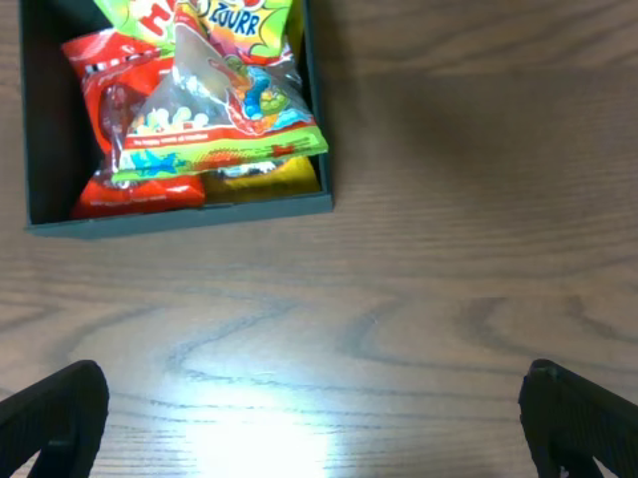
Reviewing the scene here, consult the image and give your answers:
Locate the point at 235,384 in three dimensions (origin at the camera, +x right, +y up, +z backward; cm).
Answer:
(-6.5, -11.4, -33.5)

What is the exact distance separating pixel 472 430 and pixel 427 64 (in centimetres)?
28.8

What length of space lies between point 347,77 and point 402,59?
0.05 m

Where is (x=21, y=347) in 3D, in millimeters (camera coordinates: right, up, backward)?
(-243, -89, -344)

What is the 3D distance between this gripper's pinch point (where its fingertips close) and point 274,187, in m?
0.23

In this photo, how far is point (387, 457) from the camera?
0.33 meters

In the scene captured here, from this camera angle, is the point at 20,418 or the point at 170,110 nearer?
the point at 20,418

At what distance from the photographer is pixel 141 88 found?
30.0 cm

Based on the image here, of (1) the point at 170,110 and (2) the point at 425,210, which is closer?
(1) the point at 170,110

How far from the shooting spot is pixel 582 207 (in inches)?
13.20

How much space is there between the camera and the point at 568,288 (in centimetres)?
33.1

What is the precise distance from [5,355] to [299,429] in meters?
0.25

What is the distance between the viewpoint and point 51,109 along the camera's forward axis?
306 millimetres

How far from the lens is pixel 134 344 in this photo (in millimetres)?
341

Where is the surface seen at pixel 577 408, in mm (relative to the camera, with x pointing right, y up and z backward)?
(45, -30, -76)

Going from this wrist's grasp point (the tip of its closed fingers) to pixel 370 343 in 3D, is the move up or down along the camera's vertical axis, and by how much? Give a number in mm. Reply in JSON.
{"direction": "down", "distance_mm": 46}

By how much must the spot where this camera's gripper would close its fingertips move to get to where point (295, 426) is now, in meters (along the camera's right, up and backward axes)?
(-0.016, -0.110, -0.236)

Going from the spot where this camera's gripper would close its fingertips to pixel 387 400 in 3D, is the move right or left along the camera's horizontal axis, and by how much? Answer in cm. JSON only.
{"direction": "right", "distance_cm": 5.4}

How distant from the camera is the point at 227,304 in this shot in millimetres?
341

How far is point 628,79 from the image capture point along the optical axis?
0.34 m

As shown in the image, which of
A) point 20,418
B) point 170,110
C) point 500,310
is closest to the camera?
point 20,418

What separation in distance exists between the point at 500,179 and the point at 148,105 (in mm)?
262

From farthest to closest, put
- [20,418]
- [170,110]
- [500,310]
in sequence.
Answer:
[500,310] > [170,110] > [20,418]

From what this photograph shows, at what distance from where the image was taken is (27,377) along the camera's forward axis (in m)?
0.34

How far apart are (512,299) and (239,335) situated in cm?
21.2

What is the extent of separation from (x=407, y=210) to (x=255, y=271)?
12.9 centimetres

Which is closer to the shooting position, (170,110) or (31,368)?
(170,110)
